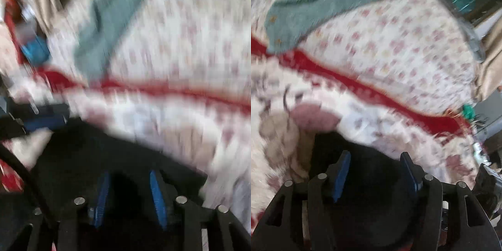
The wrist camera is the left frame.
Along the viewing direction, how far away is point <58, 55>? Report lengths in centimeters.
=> Depth: 75.0 cm.
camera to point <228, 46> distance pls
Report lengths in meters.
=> Close to 0.273 m.
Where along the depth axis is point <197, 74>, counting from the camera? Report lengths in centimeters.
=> Somewhere near 34.4 cm.
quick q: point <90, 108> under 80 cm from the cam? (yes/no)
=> Yes.
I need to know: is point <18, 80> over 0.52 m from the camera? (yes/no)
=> Yes.
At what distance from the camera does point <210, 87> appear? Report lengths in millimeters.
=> That's 338 mm.
